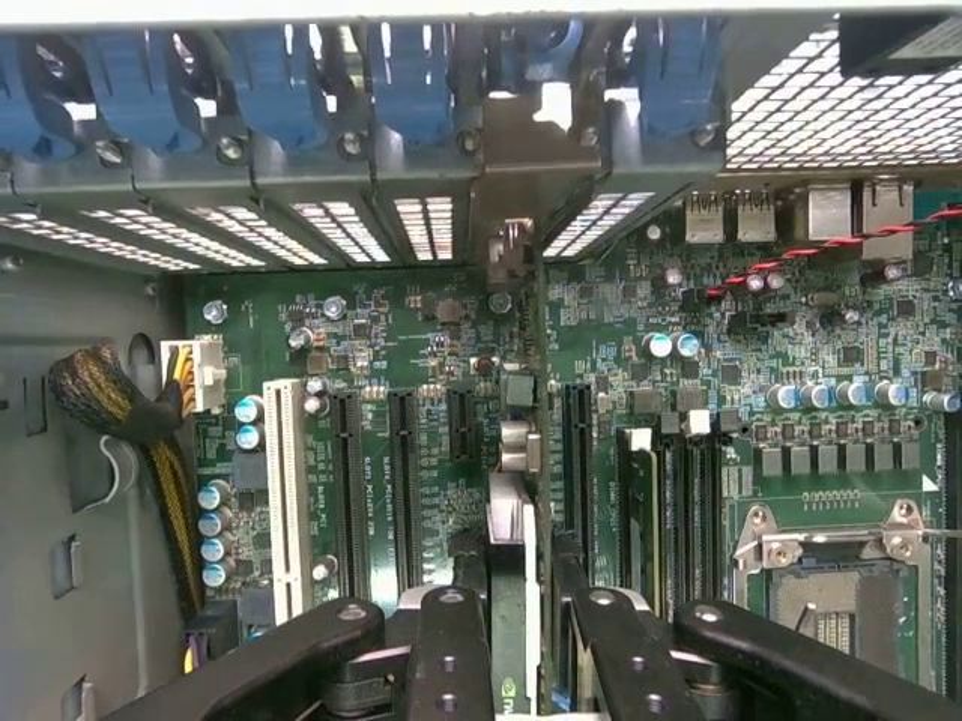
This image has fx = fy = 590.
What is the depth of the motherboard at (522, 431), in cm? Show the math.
Actual span ≈ 26.5 cm
Opposite edges: (224, 412), (944, 458)
Span in pixels = √((944 - 224)² + (458 - 412)²) = 721 px
Depth = focal length · actual span / span in pixels = 590 · 26.5 / 721 = 21.7 cm
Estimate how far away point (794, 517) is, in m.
0.22
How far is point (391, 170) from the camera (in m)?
0.10
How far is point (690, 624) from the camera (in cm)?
9.6
